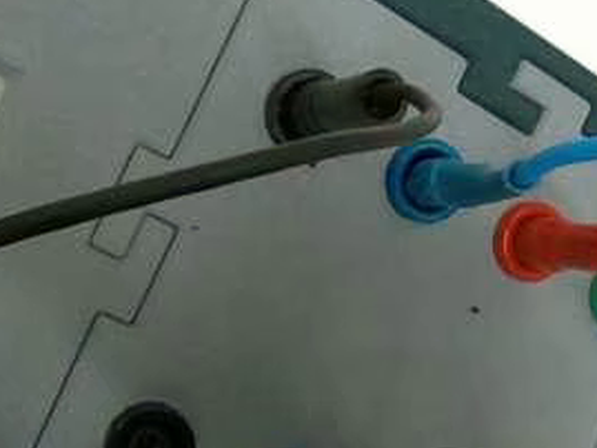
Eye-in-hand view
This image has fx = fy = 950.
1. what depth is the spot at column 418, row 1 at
Roughly 157 mm
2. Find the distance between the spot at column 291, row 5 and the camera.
Roughly 149 mm
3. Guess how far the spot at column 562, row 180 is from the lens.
Roughly 167 mm
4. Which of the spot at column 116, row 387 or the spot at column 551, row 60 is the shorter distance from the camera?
The spot at column 116, row 387
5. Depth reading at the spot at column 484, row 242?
Roughly 163 mm
